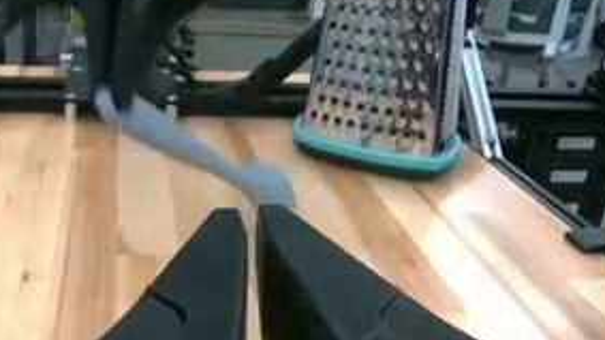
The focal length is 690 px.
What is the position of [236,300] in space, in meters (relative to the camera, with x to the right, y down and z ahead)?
(-0.007, 0.014, 0.075)

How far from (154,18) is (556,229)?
413mm

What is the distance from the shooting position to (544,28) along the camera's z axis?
10.540ft

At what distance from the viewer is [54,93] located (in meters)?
0.739

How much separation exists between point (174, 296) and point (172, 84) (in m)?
0.706

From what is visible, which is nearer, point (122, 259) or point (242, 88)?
point (122, 259)

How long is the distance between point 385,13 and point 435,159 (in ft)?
0.454

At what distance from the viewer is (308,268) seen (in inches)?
3.33

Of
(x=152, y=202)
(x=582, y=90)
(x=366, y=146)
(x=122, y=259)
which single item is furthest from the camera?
(x=582, y=90)

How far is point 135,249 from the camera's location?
0.490 metres

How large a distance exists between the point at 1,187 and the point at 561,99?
0.672 metres

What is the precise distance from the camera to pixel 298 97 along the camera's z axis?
0.800m

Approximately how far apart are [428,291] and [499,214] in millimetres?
154

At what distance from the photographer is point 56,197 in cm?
54.6

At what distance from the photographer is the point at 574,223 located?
0.606 metres

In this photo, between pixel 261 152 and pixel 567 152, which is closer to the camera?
pixel 261 152

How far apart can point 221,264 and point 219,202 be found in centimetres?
49.3

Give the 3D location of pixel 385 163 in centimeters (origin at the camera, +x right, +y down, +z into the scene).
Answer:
(7.3, -0.7, 65.2)

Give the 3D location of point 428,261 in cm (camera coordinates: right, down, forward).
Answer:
(8.7, 6.5, 52.0)

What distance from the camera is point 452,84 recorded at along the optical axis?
25.39 inches

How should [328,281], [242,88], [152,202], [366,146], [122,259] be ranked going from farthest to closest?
[242,88]
[366,146]
[152,202]
[122,259]
[328,281]

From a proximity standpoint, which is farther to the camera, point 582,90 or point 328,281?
point 582,90

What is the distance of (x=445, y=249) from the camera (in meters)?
0.540
